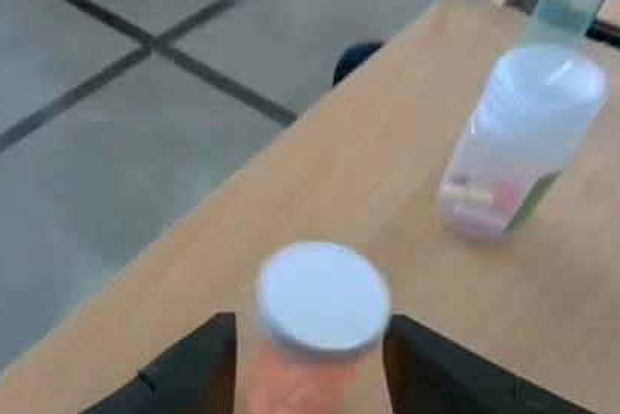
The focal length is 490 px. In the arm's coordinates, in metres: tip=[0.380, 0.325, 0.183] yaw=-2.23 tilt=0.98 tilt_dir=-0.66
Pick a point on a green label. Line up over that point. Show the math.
Green label: at (532, 202)
Spot straight below the gripper: (320, 338)
Offset right in the picture ≈ 0.076 m
Offset up in the picture ≈ 0.063 m
Picture right, in the arm's axes = (cos(yaw), sin(yaw)) = (cos(-2.23), sin(-2.23)) = (-0.612, -0.790)
Picture up, in the arm's axes = (-sin(yaw), cos(yaw)) = (0.790, -0.612)
Move = offset right × picture right + offset up × picture up = 0.076 × (-0.612, -0.790) + 0.063 × (0.790, -0.612) = (0.003, -0.099) m
New position = tip + move = (0.380, 0.325) + (0.003, -0.099) = (0.383, 0.226) m
Length of the move = √(0.003² + (-0.099)²) = 0.099 m
Lined up before moving (within 0.02 m)? 0.099 ≥ 0.02, so no
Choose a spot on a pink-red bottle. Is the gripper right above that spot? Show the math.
Pink-red bottle: at (308, 373)
Spot straight below the gripper: (320, 338)
Offset right in the picture ≈ -0.003 m
Offset up in the picture ≈ -0.010 m
Picture right, in the arm's axes = (cos(yaw), sin(yaw)) = (cos(-2.23), sin(-2.23)) = (-0.612, -0.790)
Picture up, in the arm's axes = (-sin(yaw), cos(yaw)) = (0.790, -0.612)
Move = offset right × picture right + offset up × picture up = -0.003 × (-0.612, -0.790) + (-0.010) × (0.790, -0.612) = (-0.006, 0.008) m
New position = tip + move = (0.380, 0.325) + (-0.006, 0.008) = (0.374, 0.333) m
Length of the move = √((-0.006)² + 0.008²) = 0.010 m
Lined up (within 0.02 m)? 0.010 < 0.02, so yes
